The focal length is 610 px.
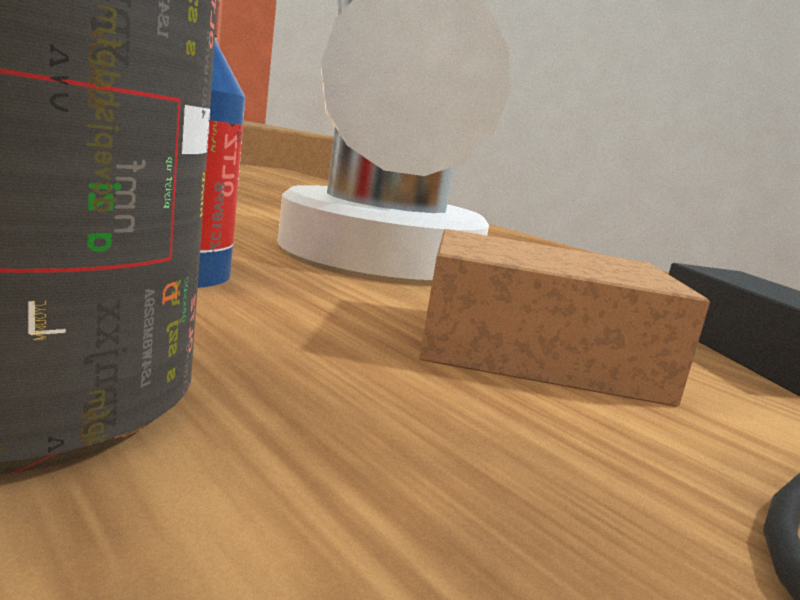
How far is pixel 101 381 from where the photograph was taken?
0.377ft

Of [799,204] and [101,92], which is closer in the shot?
[101,92]

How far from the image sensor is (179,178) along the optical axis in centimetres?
12.1

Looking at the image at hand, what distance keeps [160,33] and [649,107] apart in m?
2.66

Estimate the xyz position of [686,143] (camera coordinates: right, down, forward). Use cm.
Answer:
(113.9, -62.2, 241.2)

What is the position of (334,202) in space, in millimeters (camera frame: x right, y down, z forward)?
(-34, -50, 313)

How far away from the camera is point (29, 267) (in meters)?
0.10

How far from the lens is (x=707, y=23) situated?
231.2 cm

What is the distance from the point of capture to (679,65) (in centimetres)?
237.2

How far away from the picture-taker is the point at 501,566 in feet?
0.36

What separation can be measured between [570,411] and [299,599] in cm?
11.3

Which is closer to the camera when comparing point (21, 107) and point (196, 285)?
point (21, 107)

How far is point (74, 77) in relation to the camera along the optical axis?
97mm

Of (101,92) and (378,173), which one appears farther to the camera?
(378,173)

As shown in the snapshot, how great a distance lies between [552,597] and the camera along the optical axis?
10.4 cm

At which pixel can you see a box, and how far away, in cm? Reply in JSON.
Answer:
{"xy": [561, 317], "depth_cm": 19.8}

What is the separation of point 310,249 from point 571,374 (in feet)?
0.53

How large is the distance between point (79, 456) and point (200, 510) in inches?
1.15
